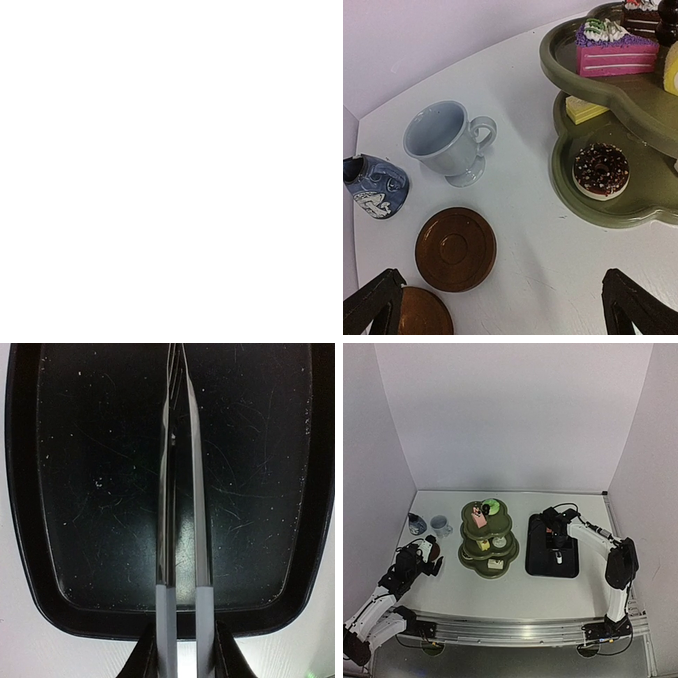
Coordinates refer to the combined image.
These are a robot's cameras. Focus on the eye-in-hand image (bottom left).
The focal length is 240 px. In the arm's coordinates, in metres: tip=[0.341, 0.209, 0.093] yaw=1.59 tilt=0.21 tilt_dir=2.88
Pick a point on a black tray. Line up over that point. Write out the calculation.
Black tray: pixel (26, 481)
Spot straight below the gripper: (179, 544)
Error right in the picture ≈ -0.114 m
Error up in the picture ≈ 0.057 m
Picture right, in the arm's axes = (cos(yaw), sin(yaw)) = (cos(1.59), sin(1.59)) = (-0.019, 1.000)
Picture up, in the arm's axes = (-sin(yaw), cos(yaw)) = (-1.000, -0.019)
Move = error right × picture right + error up × picture up = -0.114 × (-0.019, 1.000) + 0.057 × (-1.000, -0.019) = (-0.055, -0.115) m
Goal = tip + move = (0.341, 0.209) + (-0.055, -0.115) = (0.286, 0.094) m
Distance to move = √((-0.055)² + (-0.115)²) = 0.127 m
Lined up before the move (within 0.02 m)? 0.127 ≥ 0.02, so no
